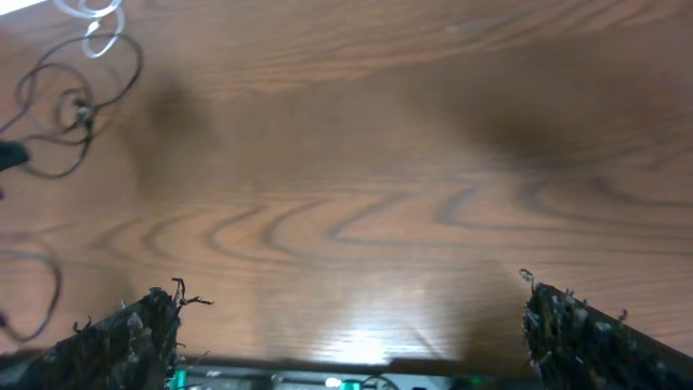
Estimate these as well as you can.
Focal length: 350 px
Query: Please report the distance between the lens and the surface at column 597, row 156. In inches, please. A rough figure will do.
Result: approx. 15in
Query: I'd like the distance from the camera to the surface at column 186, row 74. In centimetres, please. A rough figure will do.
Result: approx. 60cm
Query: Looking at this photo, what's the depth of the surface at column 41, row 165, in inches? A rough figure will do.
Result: approx. 26in
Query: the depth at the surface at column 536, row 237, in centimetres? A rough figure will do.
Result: approx. 39cm
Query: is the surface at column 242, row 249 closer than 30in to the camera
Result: yes
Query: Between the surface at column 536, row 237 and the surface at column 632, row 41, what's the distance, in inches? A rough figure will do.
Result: approx. 10in
